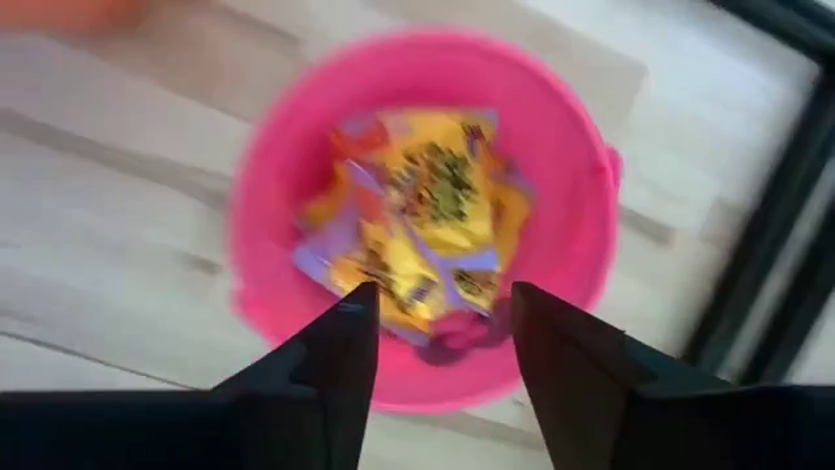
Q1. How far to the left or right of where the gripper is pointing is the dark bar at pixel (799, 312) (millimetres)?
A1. right by 265 millimeters

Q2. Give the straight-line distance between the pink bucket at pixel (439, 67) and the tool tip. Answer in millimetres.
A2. about 99 millimeters

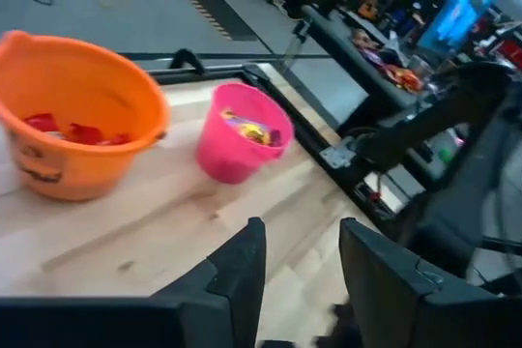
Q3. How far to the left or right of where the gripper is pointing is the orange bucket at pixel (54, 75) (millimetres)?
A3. left by 263 millimeters

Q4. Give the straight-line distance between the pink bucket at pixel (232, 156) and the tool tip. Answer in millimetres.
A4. about 379 millimeters

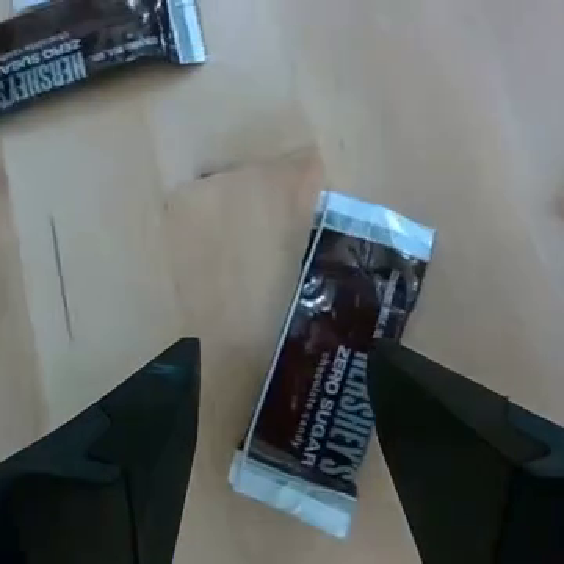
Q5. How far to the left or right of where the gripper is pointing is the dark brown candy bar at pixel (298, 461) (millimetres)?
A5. right by 1 millimeter

